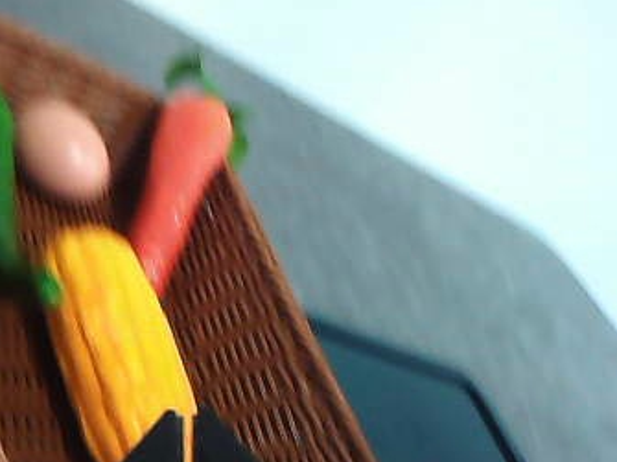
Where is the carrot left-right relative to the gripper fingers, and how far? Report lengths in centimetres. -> right: 0.4
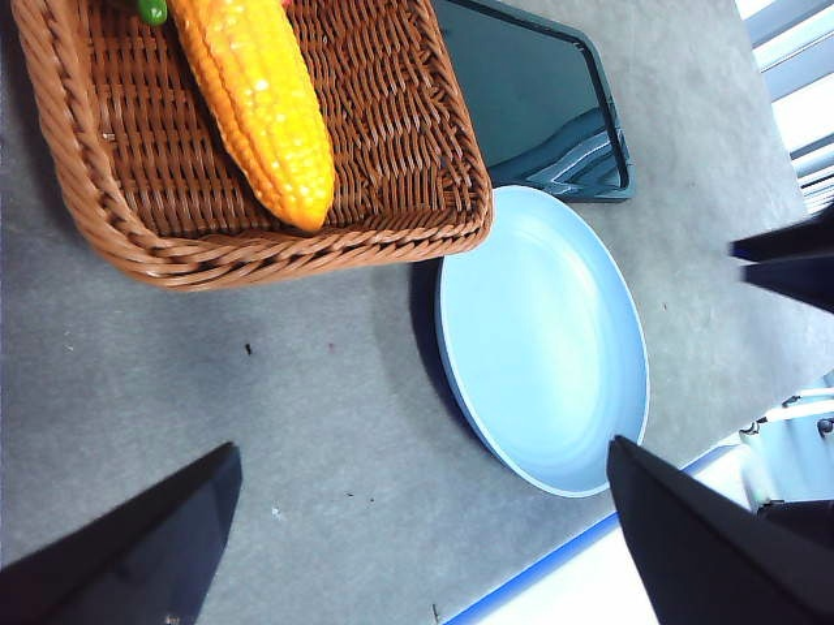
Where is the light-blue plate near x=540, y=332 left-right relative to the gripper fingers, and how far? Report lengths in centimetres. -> right: 7.8
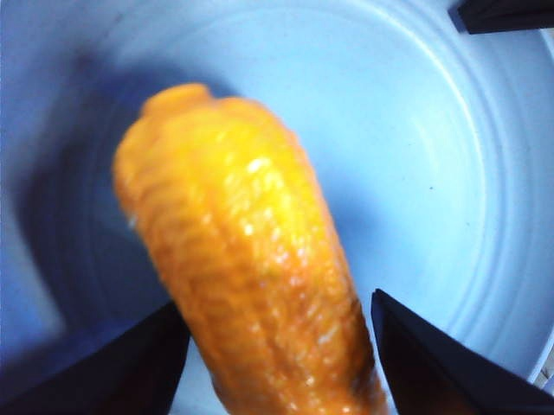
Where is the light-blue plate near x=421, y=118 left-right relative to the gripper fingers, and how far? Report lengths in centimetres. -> right: 5.2
